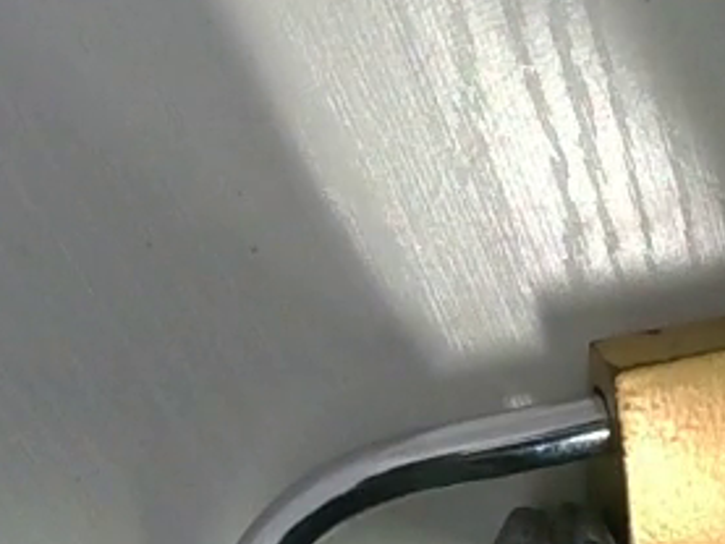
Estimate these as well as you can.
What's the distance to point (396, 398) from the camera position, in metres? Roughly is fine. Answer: Approx. 0.14 metres.
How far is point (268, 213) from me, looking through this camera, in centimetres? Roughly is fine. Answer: Approx. 13 centimetres.
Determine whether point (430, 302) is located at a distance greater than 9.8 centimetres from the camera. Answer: Yes.
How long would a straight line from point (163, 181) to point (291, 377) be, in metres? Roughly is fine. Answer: Approx. 0.03 metres.
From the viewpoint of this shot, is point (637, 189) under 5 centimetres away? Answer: No.
